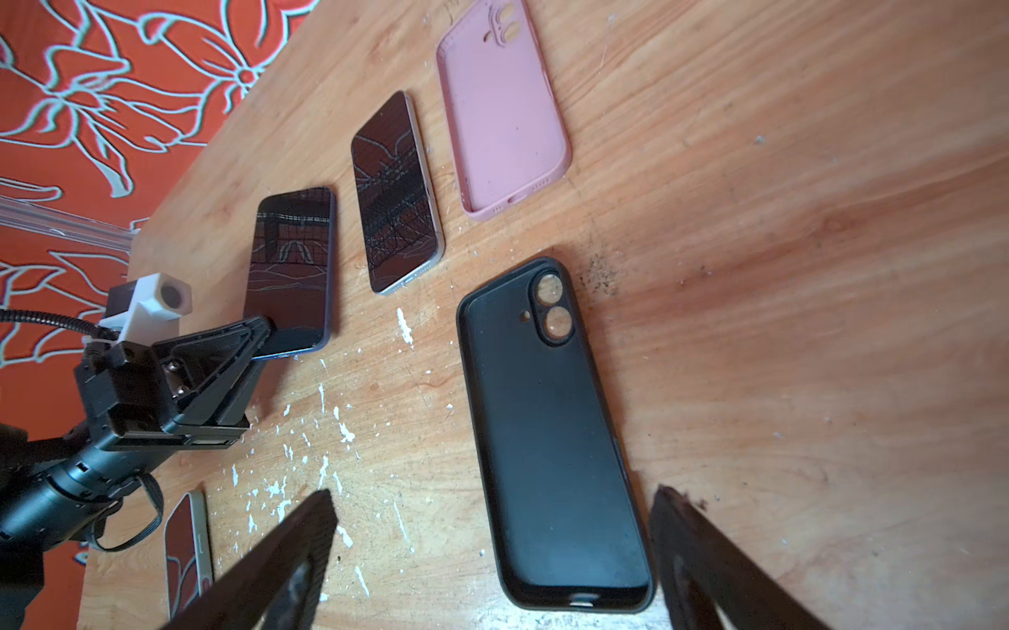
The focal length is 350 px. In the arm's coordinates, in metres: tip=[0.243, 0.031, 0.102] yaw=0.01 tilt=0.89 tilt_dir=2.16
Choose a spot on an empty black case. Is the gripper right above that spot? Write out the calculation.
Empty black case: at (545, 426)
Where the gripper would land: (591, 460)
Gap right in the image ~ -0.023 m
Gap up in the image ~ 0.013 m
Image right, in the arm's axes = (cos(yaw), sin(yaw)) = (cos(0.01), sin(0.01)) = (1.000, 0.010)
Image up, in the arm's axes = (-sin(yaw), cos(yaw)) = (-0.010, 1.000)
Move = gap right * image right + gap up * image up = -0.023 * (1.000, 0.010) + 0.013 * (-0.010, 1.000) = (-0.023, 0.013) m
Target = tip + move = (0.243, 0.031) + (-0.023, 0.013) = (0.220, 0.044) m
Length of the move = sqrt((-0.023)**2 + 0.013**2) = 0.026 m
Lined up (within 0.02 m)? 0.026 >= 0.02, so no
